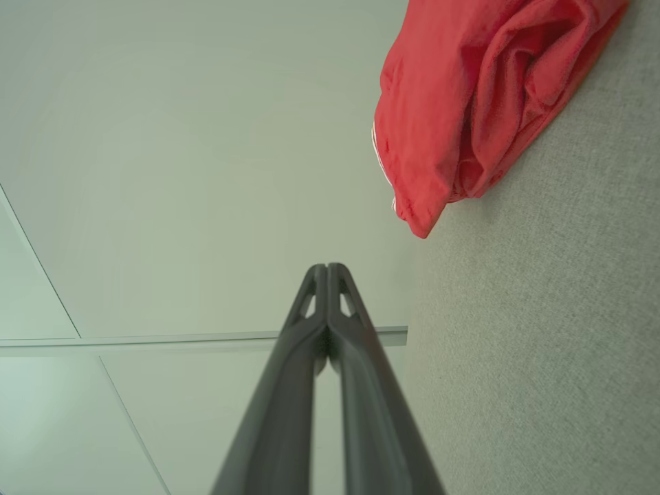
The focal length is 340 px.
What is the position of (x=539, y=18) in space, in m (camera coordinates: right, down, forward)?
(0.082, -0.090, 0.131)

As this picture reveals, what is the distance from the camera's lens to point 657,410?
126 mm

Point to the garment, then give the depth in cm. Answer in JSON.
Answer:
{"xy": [482, 103], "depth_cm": 16.8}

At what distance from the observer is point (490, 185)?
8.39 inches

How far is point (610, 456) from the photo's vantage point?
0.15 m

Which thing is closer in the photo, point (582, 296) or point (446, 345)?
point (582, 296)

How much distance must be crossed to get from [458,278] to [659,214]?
153 mm

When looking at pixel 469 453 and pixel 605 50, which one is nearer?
pixel 605 50

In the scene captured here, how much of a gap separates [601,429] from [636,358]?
0.04 metres

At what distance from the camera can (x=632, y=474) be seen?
0.14 meters

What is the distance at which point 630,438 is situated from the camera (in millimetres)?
138

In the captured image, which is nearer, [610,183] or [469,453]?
[610,183]

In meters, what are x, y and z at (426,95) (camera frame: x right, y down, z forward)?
(0.051, -0.080, 0.179)

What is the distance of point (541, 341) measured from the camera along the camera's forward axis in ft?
0.60

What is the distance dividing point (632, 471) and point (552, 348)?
0.187 ft

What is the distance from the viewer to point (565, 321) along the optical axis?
166 mm

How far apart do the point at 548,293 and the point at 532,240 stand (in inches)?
1.12

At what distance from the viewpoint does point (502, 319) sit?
8.45 inches
